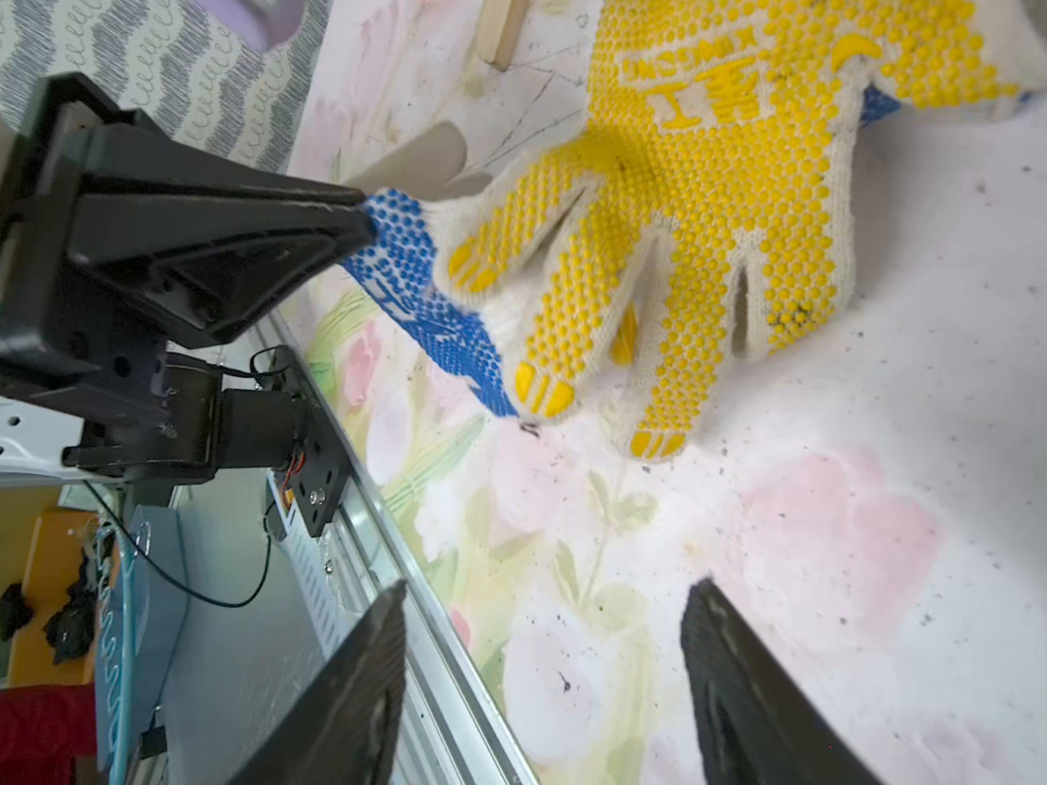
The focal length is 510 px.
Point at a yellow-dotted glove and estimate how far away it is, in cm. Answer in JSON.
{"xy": [687, 203], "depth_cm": 17.0}
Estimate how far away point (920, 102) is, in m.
0.136
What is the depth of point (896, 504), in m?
0.157
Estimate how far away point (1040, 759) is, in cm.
12.9
